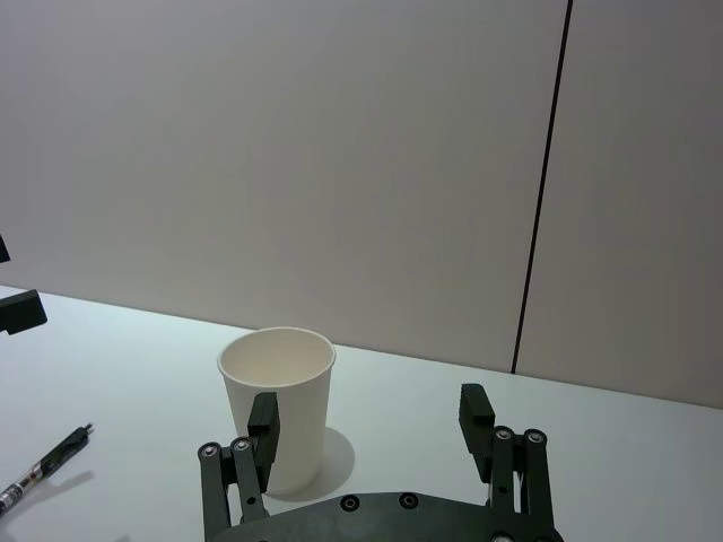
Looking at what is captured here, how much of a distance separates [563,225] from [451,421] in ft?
0.766

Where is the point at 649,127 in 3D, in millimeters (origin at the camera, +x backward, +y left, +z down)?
(-406, -267, -134)

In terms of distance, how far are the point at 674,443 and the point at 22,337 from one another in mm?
767

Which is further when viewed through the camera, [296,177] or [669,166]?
[296,177]

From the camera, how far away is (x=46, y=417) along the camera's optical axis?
0.444 metres

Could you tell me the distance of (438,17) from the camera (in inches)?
16.86

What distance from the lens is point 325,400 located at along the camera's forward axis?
1.162 ft

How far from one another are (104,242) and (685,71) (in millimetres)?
715

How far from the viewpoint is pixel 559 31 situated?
1.321 ft

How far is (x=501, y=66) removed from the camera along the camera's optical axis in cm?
42.7

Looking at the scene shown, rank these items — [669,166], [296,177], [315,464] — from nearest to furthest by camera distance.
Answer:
[315,464] < [669,166] < [296,177]

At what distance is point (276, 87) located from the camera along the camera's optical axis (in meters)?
0.498

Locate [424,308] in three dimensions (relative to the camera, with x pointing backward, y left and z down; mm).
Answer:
(-538, -78, 45)

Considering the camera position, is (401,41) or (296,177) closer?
(401,41)

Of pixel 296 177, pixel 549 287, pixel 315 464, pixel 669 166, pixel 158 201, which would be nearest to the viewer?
pixel 315 464

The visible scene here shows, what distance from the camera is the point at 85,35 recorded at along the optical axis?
0.536 m

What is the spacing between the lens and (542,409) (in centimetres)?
47.4

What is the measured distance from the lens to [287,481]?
14.09 inches

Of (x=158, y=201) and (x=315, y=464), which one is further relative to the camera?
(x=158, y=201)

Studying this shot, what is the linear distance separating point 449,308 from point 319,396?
0.240 metres

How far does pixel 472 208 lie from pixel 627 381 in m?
0.262

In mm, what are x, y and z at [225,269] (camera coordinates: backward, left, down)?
(-603, 181, -3)

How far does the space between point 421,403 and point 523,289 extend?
0.555 feet
